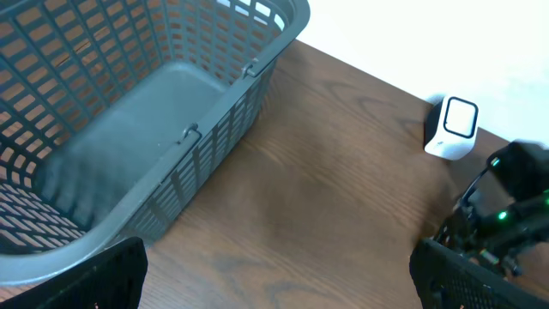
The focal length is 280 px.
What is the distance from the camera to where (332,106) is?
25.44 inches

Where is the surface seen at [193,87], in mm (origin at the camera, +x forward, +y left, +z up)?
(573, 172, 137)

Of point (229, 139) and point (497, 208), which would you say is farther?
point (497, 208)

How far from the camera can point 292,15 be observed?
1.164 ft

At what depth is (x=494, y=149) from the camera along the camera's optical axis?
2.206 feet

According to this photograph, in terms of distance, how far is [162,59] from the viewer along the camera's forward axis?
56.5cm

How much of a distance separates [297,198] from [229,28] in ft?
1.064

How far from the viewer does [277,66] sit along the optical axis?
674 mm

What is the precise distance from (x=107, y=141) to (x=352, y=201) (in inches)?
18.43

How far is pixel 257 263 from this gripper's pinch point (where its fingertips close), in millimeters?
404

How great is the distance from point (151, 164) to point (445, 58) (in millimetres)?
641

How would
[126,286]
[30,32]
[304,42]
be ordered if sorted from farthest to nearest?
[304,42] → [30,32] → [126,286]

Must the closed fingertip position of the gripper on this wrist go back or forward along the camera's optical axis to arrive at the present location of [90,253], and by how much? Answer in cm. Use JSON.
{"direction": "forward", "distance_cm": 9.7}

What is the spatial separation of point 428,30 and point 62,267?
2.258 ft

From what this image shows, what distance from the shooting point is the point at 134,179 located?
0.471 meters

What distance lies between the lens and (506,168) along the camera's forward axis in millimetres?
398

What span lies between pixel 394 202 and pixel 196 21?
0.510 metres

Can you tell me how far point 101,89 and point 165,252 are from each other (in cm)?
29.8

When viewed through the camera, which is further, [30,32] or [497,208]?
[497,208]

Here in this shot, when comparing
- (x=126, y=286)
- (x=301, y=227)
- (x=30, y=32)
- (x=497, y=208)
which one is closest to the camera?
(x=126, y=286)

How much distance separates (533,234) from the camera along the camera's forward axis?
35.4cm

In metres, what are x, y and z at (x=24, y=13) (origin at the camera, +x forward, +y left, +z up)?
(0.322, 0.294, 0.164)

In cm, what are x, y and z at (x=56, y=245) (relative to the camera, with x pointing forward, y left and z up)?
(29.7, 23.8, -9.7)

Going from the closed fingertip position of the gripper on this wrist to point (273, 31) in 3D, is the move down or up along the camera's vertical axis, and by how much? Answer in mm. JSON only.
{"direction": "up", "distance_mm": 218}

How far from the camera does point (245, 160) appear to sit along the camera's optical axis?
1.805 feet

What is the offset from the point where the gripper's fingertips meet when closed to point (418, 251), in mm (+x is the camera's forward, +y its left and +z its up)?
(-4, -47, 2)

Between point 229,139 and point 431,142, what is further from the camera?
point 431,142
